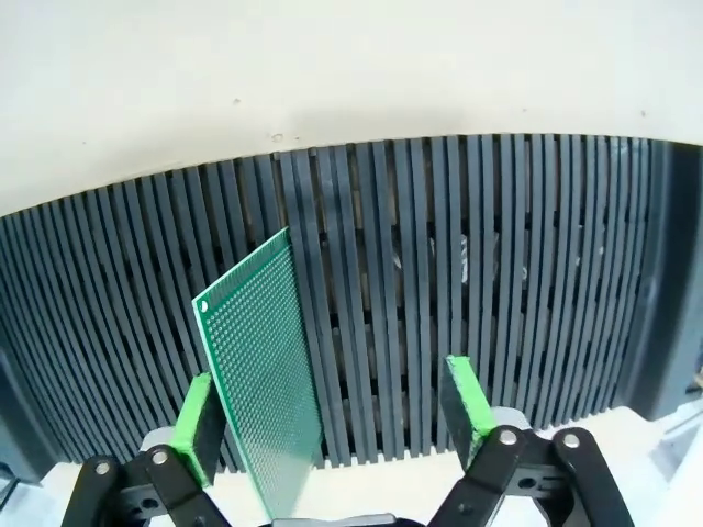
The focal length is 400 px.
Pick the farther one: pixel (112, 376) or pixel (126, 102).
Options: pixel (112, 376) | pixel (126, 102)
pixel (112, 376)
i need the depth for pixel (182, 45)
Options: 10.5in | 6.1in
6.1in
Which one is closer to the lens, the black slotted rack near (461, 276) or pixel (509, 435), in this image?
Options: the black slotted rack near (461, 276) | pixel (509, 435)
pixel (509, 435)
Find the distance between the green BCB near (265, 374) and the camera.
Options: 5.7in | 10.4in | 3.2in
5.7in
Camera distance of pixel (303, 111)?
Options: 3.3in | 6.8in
6.8in
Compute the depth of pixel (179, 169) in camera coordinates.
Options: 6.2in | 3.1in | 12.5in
6.2in
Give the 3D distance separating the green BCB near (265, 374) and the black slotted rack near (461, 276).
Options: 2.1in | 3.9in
3.9in
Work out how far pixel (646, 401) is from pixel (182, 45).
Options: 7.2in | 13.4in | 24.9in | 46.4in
13.4in
